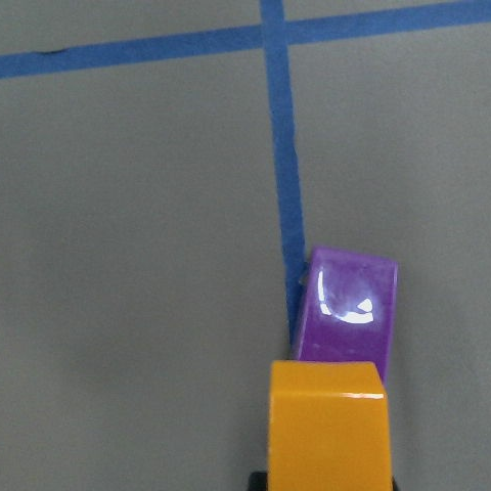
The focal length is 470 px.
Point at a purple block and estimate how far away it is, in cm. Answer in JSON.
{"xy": [349, 301], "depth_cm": 17.4}
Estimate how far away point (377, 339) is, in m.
0.172
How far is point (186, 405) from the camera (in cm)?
19.8
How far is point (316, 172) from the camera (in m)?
0.195
